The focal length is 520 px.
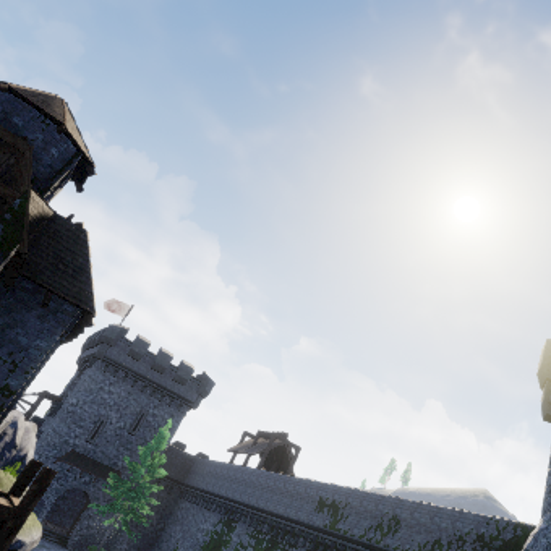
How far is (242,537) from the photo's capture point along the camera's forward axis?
4177cm

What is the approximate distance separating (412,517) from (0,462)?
1953 cm

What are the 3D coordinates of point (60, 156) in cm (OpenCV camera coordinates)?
(-866, -516, 2337)

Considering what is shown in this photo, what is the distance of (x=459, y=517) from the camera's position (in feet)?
81.3

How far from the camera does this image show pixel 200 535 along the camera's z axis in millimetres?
47679

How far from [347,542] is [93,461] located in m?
28.3

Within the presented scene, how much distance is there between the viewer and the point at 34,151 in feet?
73.8

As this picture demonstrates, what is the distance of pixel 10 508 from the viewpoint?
14743 millimetres

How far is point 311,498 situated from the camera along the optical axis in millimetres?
35975

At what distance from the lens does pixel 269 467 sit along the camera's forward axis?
5180 centimetres

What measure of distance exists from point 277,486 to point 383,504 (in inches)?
485

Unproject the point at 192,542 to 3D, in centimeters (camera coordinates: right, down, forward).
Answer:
(-627, 2219, 4827)

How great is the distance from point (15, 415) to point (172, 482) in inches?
1227

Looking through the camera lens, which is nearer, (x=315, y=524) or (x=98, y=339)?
(x=315, y=524)

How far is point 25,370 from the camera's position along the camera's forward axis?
67.5ft

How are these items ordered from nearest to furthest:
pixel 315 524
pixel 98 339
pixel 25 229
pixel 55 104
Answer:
pixel 25 229
pixel 55 104
pixel 315 524
pixel 98 339

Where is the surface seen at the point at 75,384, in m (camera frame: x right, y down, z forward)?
(-18.06, 9.93, 54.75)

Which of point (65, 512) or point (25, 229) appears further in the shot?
point (65, 512)

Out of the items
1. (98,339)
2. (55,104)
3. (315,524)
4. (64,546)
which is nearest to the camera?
(55,104)

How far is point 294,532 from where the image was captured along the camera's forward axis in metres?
36.5

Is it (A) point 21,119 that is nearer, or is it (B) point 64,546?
(A) point 21,119

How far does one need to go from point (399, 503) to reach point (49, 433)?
33.5 m

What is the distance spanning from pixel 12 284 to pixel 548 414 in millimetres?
20596
